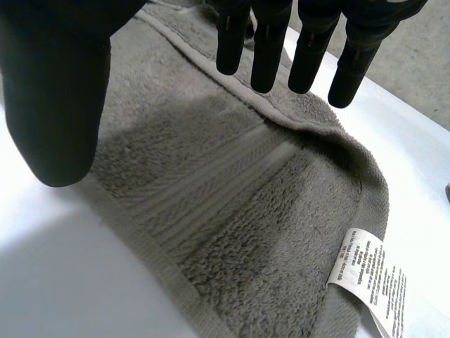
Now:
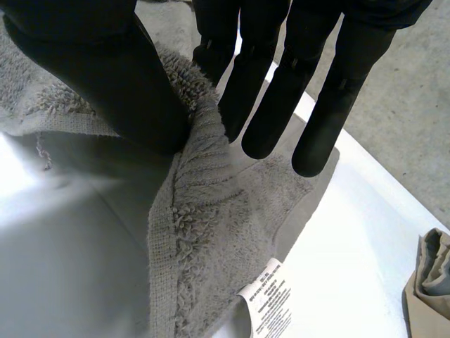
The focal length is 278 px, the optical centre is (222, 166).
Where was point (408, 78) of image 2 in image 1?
[426, 13]
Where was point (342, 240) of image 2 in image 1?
[382, 148]
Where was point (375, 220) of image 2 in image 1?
[410, 139]
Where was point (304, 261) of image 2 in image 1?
hidden
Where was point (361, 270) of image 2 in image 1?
[403, 169]
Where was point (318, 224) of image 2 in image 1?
[357, 135]
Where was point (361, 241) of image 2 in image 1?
[400, 151]
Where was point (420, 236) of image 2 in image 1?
out of view
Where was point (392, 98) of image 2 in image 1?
[413, 36]
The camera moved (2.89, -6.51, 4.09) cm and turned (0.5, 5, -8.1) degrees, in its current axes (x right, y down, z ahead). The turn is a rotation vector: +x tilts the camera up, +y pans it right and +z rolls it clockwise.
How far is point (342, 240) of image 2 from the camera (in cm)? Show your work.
Same point in image 1: (382, 148)
Lens distortion: small
Corrected for the turn = (382, 148) rotated by (-0.5, -5, 8.1) degrees = (352, 171)
Disparity in y = 171 − 240 = -69 px
Pixels from centre = 171 − 166 = 5 px
Depth = (focal length × move down − pixels from centre × move ahead) / disparity = (278 × (-6.51) − 5 × 4.09) / (-69) = (-1809.78 − 20.45) / (-69) = -1830.23 / (-69) = 26.5 cm
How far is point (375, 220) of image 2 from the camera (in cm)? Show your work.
Same point in image 1: (410, 139)
Lens distortion: small
Corrected for the turn = (410, 139) rotated by (-0.5, -5, 8.1) degrees = (378, 166)
Disparity in y = 166 − 220 = -54 px
Pixels from centre = 166 − 166 = 0 px
Depth = (focal length × move down − pixels from centre × move ahead) / disparity = (278 × (-6.51) − 0 × 4.09) / (-54) = (-1809.78 − 0) / (-54) = -1809.78 / (-54) = 33.5 cm
